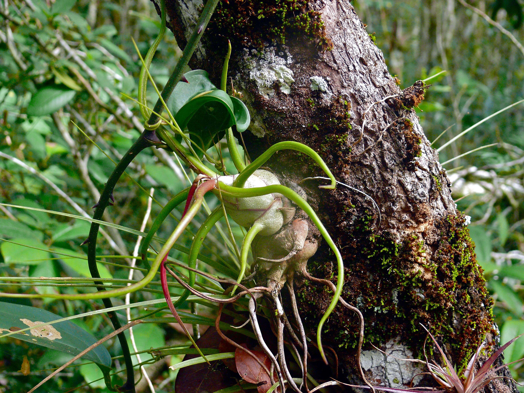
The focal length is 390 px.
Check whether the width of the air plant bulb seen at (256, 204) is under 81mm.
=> Yes.
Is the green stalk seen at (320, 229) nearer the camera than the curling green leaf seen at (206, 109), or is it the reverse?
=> The green stalk.
